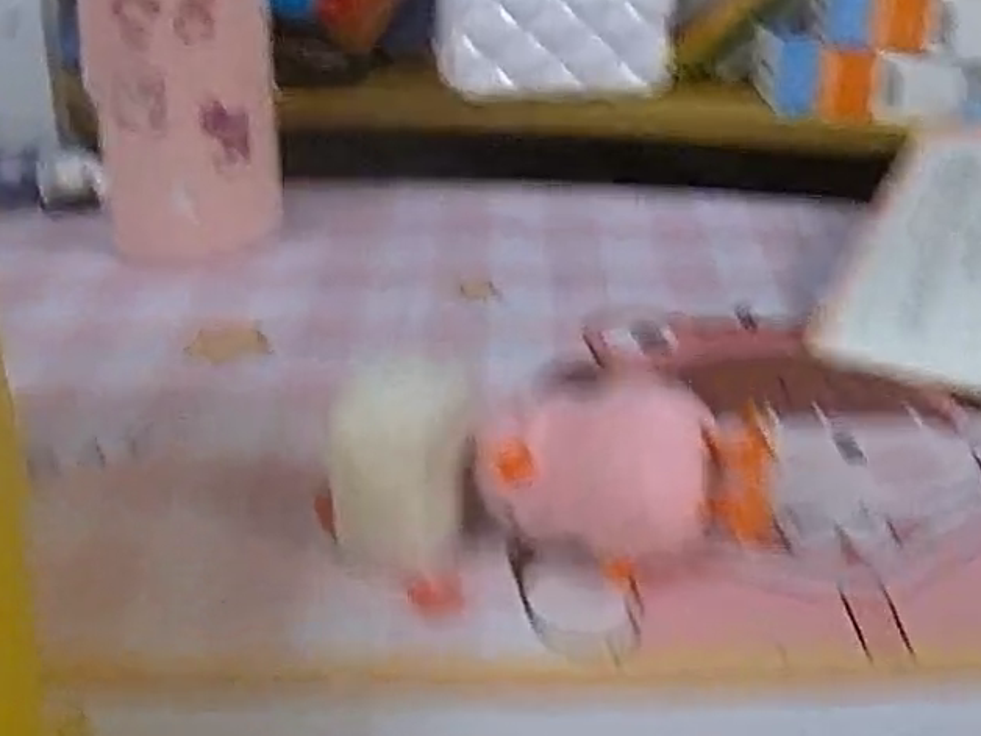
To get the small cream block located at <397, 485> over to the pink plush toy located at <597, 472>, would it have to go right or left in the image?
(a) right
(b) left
(a) right
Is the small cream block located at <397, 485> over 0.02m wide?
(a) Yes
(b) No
(a) Yes
